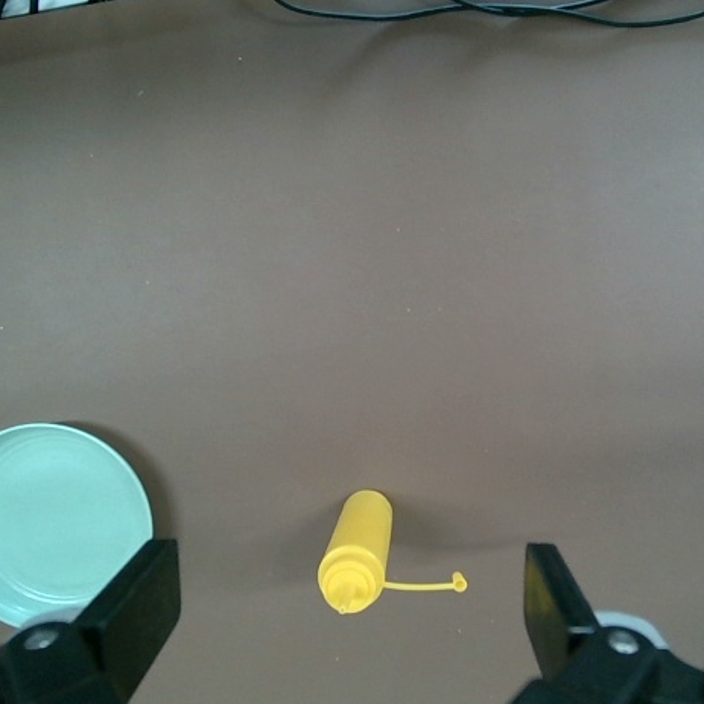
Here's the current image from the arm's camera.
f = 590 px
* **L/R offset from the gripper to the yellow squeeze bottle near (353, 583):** left 0.017 m
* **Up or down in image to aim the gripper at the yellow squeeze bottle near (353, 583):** down
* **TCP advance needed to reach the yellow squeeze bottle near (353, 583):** 0.230 m
